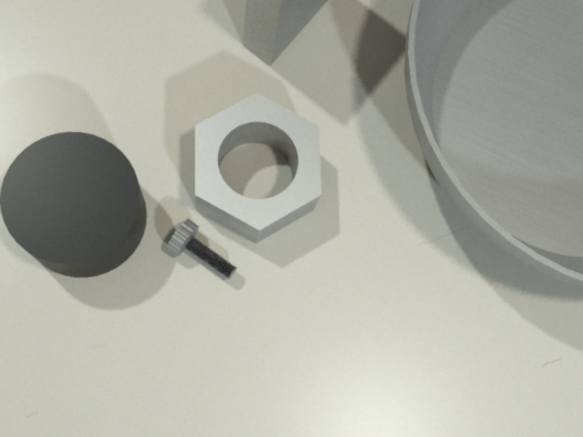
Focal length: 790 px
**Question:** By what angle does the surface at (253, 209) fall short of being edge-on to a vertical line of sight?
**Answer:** 90 degrees

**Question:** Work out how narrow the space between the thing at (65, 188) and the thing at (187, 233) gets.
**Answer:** 0.9 centimetres

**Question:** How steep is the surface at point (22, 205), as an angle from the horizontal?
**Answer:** 0 degrees

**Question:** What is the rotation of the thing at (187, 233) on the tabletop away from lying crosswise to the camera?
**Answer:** 35 degrees

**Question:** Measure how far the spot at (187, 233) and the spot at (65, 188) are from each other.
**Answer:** 3.9 centimetres

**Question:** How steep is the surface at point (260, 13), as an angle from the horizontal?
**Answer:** 90 degrees

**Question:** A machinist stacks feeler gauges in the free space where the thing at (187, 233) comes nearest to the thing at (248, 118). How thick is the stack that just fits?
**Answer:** 0.5 centimetres

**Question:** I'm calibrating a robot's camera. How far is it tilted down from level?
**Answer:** 76 degrees

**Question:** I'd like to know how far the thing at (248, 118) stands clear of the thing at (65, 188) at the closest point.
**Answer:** 1.6 centimetres

